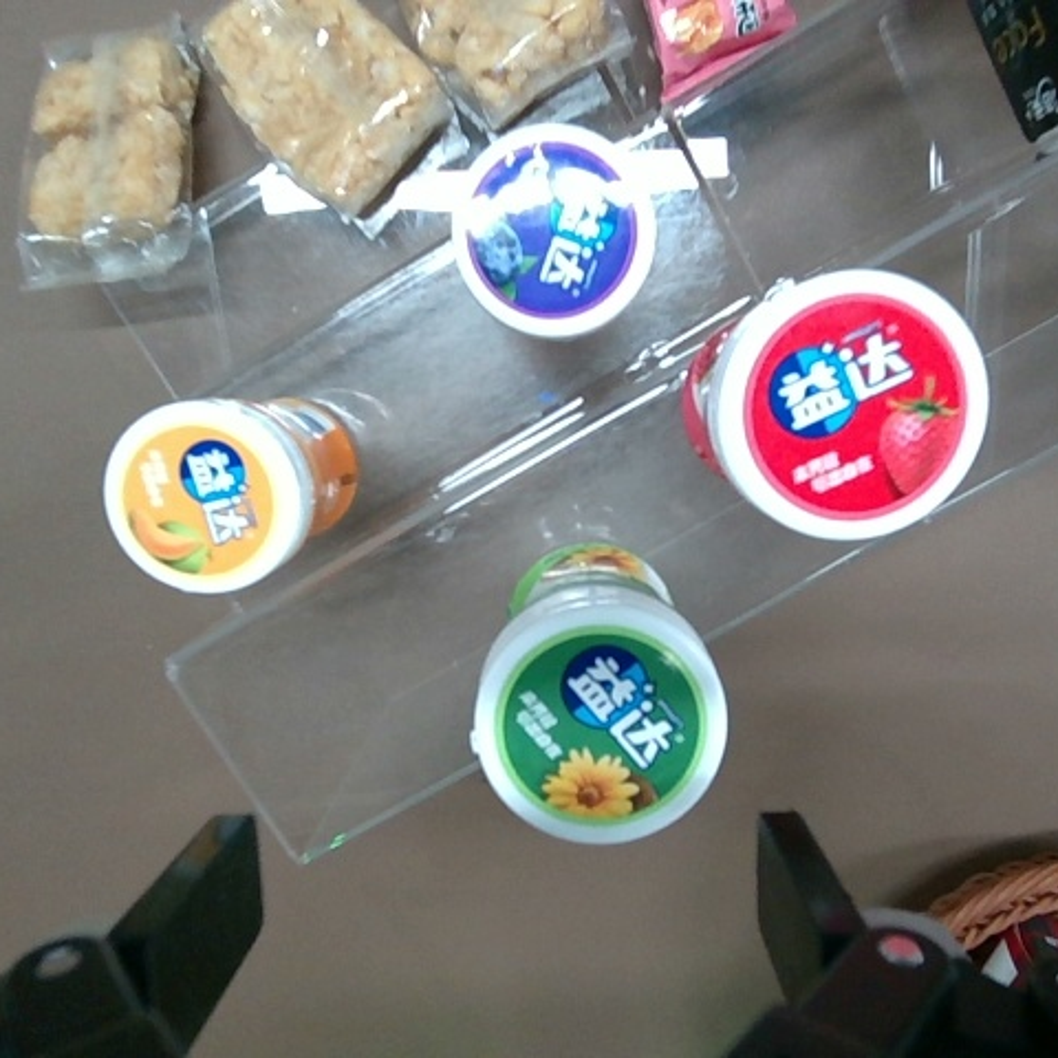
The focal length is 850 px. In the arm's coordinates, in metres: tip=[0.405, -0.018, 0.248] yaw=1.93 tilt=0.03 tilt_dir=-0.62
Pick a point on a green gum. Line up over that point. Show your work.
Green gum: pixel (600, 708)
Where the gripper would land: (527, 760)
Error right in the picture ≈ 0.016 m
Error up in the picture ≈ 0.011 m
Picture right, in the arm's axes = (cos(yaw), sin(yaw)) = (cos(1.93), sin(1.93)) = (-0.352, 0.936)
Picture up, in the arm's axes = (-sin(yaw), cos(yaw)) = (-0.936, -0.352)
Move = error right × picture right + error up × picture up = 0.016 × (-0.352, 0.936) + 0.011 × (-0.936, -0.352) = (-0.016, 0.011) m
Target = tip + move = (0.405, -0.018) + (-0.016, 0.011) = (0.389, -0.007) m
Distance to move = √((-0.016)² + 0.011²) = 0.019 m
Lined up before the move (within 0.02 m)? 0.019 < 0.02, so yes
